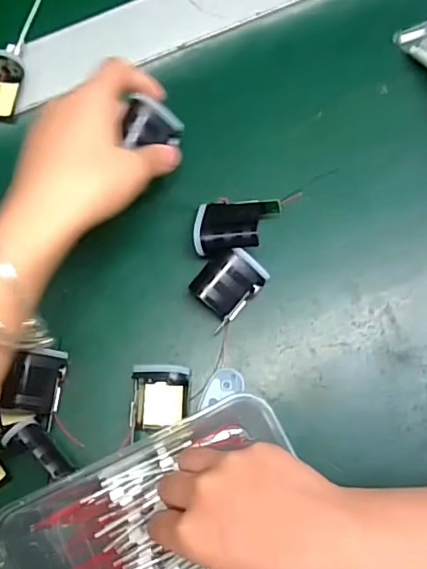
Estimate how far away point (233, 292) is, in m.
0.325
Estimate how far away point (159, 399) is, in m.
0.323
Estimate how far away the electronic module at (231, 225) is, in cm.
33.7
